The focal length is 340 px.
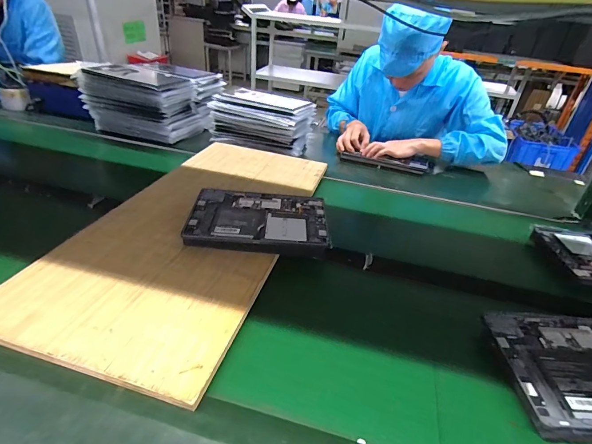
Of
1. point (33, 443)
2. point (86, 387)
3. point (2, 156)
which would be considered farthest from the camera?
point (2, 156)

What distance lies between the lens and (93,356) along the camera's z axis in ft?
1.359

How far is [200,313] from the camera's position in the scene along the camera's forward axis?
1.586 feet

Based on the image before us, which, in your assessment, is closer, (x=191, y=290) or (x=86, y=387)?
(x=86, y=387)

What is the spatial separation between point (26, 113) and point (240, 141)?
0.728 meters

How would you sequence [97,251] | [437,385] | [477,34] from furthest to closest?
[477,34] → [97,251] → [437,385]

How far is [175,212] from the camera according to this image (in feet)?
2.225

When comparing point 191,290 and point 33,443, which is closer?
point 33,443

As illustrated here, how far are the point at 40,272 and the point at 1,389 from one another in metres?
0.187

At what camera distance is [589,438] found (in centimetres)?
38.6

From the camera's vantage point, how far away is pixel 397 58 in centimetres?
92.7

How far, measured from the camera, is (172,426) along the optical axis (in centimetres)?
36.9

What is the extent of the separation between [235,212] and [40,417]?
0.397 meters

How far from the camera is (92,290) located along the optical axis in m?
0.506

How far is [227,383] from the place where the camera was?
1.369 ft

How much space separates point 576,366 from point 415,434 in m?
0.248

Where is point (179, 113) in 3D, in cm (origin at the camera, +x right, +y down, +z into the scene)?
(-33.9, -31.7, 101.3)

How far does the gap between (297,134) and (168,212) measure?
481mm

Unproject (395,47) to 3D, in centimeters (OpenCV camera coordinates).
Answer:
(26.5, -46.4, 91.1)

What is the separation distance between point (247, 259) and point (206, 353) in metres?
0.178

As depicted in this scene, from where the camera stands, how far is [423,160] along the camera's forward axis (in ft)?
3.393

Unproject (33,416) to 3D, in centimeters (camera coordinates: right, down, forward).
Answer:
(-27.3, 20.3, 36.4)

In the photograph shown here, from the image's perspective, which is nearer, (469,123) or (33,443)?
(33,443)
